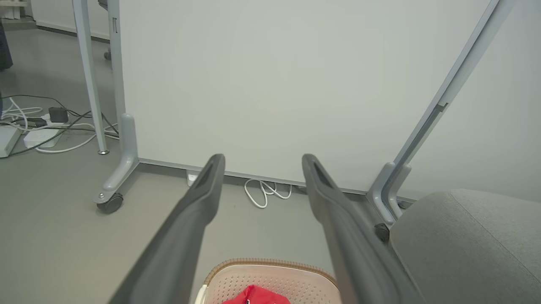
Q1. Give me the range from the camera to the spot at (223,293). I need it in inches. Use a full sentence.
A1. The camera sees the spot at (223,293) at a depth of 18.0 in.

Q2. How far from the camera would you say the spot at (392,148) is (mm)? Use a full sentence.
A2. From the lens, the spot at (392,148) is about 778 mm away.

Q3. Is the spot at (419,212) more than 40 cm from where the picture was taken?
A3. Yes.

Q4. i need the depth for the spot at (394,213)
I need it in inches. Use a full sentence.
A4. The z-distance from the camera to the spot at (394,213) is 32.5 in.

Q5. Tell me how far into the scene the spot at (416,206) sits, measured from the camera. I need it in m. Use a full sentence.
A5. The estimated depth of the spot at (416,206) from the camera is 0.584 m.

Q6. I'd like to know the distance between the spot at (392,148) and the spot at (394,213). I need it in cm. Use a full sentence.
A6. The real-world distance between the spot at (392,148) and the spot at (394,213) is approximately 27.1 cm.

